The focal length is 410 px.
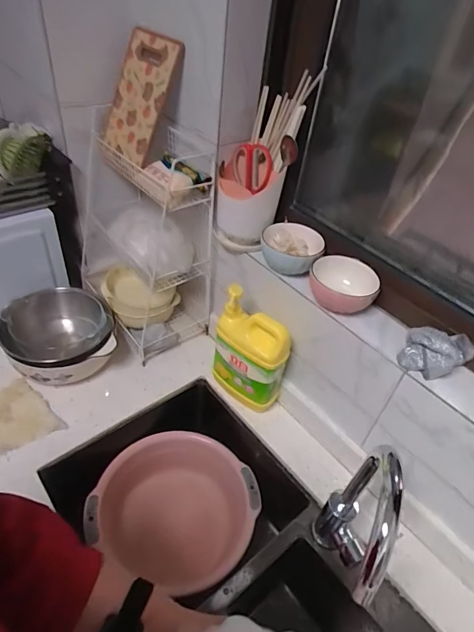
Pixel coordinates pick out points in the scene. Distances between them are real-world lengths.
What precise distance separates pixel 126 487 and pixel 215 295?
0.457 meters

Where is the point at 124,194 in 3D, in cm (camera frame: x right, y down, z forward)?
(-28.2, -30.6, 103.4)

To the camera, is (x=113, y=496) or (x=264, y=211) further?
(x=113, y=496)

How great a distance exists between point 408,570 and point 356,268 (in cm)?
49.5

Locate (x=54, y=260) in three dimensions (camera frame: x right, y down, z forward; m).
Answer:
(-0.403, -0.122, 0.911)

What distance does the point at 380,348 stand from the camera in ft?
2.141

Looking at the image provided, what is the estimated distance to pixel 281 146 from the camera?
690 mm

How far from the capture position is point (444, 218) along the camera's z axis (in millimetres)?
1773

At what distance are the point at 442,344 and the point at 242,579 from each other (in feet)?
1.531

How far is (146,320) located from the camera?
3.125 ft

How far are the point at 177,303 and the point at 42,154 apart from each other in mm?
428

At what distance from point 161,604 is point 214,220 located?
0.614 metres

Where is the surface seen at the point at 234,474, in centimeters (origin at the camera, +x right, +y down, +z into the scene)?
(-0.6, 34.3, 89.2)

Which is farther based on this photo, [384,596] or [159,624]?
[384,596]

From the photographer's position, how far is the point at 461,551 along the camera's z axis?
0.643m

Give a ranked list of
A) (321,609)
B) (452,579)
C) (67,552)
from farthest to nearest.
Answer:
(321,609) > (452,579) > (67,552)

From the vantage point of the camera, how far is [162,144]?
0.873 metres

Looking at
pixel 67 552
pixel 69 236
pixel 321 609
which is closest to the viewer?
pixel 67 552

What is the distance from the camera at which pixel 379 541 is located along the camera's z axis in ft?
1.409

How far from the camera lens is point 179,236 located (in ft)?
2.734

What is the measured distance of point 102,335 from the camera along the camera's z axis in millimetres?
857

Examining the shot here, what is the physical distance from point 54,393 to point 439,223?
1.647 meters

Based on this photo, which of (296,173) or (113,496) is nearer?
(296,173)
